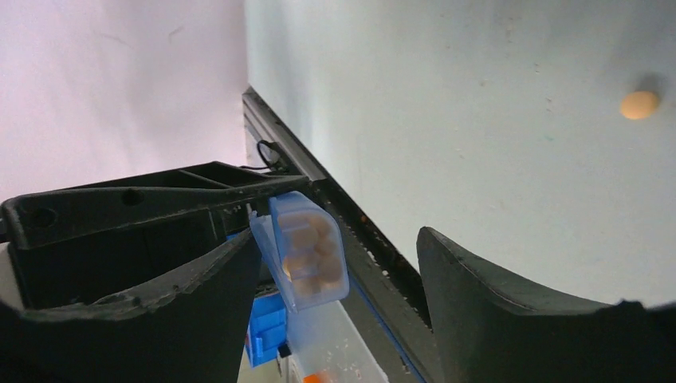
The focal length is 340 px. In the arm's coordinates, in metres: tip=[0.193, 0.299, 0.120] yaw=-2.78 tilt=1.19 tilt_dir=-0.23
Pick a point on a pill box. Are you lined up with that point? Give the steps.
Pill box: pixel (296, 233)
Spot straight below the gripper: (507, 196)
Gap right in the image ≈ 0.014 m (as if seen from straight overhead; perspective puts the point's pixel left of the landing spot)
Gap up in the image ≈ 0.011 m (as if seen from straight overhead; perspective puts the point's pixel below the landing spot)
Image right, in the arm's axes = (cos(yaw), sin(yaw)) = (cos(-2.78), sin(-2.78)) = (-0.935, -0.354)
Image up, in the arm's axes = (-sin(yaw), cos(yaw)) = (0.354, -0.935)
Move = gap right × image right + gap up × image up = 0.014 × (-0.935, -0.354) + 0.011 × (0.354, -0.935) = (-0.009, -0.015) m
Goal = tip + move = (0.193, 0.299) + (-0.009, -0.015) = (0.184, 0.284) m
Distance to move = √((-0.009)² + (-0.015)²) = 0.017 m
Lined up (within 0.02 m)? 0.017 < 0.02, so yes
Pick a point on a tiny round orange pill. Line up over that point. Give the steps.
Tiny round orange pill: pixel (639, 104)
Spot straight below the gripper: (507, 196)
Gap right in the image ≈ 0.052 m
Gap up in the image ≈ 0.055 m
Image right, in the arm's axes = (cos(yaw), sin(yaw)) = (cos(-2.78), sin(-2.78)) = (-0.935, -0.354)
Image up, in the arm's axes = (-sin(yaw), cos(yaw)) = (0.354, -0.935)
Move = gap right × image right + gap up × image up = 0.052 × (-0.935, -0.354) + 0.055 × (0.354, -0.935) = (-0.029, -0.070) m
Goal = tip + move = (0.193, 0.299) + (-0.029, -0.070) = (0.164, 0.229) m
Distance to move = √((-0.029)² + (-0.070)²) = 0.076 m
Already lined up (within 0.02 m)? 0.076 ≥ 0.02, so no
